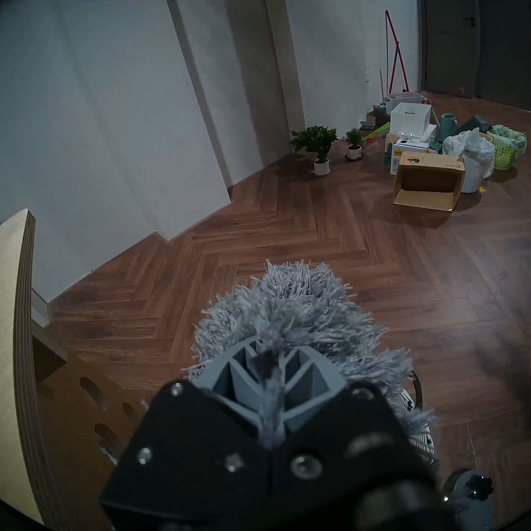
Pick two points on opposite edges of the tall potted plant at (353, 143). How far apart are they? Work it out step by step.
Real size: about 21.9 cm
Opposite edges: (353, 128), (355, 159)
Size in pixels = sqrt((355 - 353)^2 + (159 - 128)^2) = 31 px
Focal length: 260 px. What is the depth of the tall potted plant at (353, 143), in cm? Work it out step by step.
Depth = focal length * real size / size in pixels = 260 * 21.9 / 31 = 183.7 cm
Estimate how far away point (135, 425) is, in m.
0.42
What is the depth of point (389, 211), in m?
1.36
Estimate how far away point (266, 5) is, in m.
1.45
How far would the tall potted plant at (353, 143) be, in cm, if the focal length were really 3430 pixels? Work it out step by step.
Depth = focal length * real size / size in pixels = 3430 * 21.9 / 31 = 2423.1 cm
